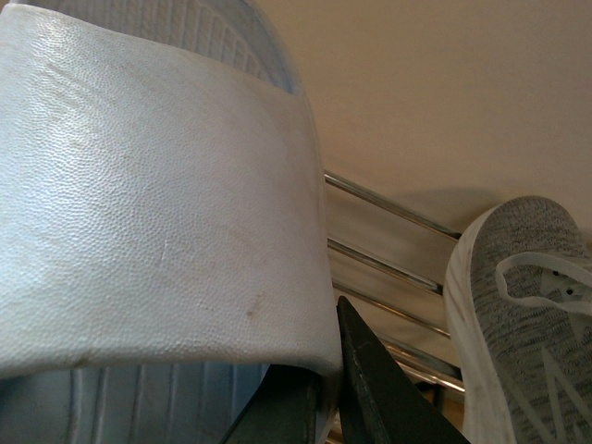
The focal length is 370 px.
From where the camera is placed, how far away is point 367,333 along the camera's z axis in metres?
0.080

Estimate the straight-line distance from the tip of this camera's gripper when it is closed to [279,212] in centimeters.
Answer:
3.7

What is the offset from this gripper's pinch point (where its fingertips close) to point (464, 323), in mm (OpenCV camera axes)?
(93, 36, 120)

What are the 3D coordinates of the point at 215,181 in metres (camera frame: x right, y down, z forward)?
(-0.015, -0.008, 0.068)

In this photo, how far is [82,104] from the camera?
65 mm

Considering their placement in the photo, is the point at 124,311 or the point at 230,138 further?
the point at 230,138

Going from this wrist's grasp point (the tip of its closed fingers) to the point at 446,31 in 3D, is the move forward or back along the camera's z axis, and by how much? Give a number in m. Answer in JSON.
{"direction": "forward", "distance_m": 0.135}

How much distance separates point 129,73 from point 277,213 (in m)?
0.040

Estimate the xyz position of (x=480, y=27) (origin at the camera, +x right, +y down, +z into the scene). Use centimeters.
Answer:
(11.6, -12.5, 22.9)

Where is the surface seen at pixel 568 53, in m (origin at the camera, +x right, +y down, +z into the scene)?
(0.169, -0.108, 0.227)

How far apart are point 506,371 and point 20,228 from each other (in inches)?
8.63

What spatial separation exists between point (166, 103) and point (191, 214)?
24 mm

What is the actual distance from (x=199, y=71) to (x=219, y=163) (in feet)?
0.076

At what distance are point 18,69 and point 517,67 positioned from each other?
274 millimetres

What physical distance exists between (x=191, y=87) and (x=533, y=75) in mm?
255

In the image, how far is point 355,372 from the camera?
0.069 meters

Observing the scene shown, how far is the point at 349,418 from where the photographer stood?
0.074 m

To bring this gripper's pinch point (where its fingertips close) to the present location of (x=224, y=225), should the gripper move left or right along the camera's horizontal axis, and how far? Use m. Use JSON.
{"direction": "left", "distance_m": 0.021}

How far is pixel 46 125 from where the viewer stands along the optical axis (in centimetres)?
6.3

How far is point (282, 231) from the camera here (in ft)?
0.245

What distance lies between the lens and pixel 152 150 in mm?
66

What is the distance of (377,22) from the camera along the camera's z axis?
9.54 inches

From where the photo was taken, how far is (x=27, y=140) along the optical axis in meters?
0.061
